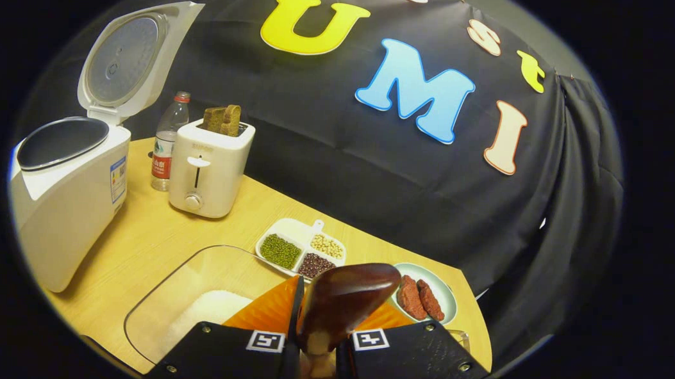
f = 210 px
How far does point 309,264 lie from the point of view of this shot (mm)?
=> 314
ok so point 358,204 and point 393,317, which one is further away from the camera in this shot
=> point 358,204
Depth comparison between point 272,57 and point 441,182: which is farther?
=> point 441,182
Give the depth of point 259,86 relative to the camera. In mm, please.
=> 494
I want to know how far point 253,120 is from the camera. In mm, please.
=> 527
